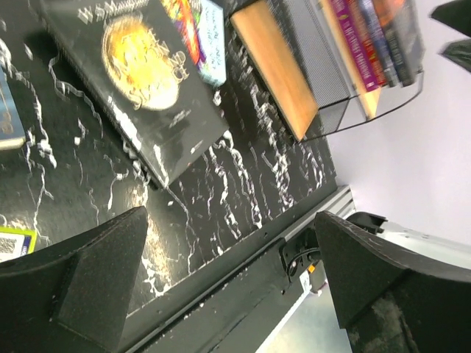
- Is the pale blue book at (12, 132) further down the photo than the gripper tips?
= no
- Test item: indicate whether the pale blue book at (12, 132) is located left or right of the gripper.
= left
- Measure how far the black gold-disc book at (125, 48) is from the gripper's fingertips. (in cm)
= 26.9
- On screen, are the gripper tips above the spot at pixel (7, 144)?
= no
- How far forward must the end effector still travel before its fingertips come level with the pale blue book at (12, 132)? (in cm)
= 10.0
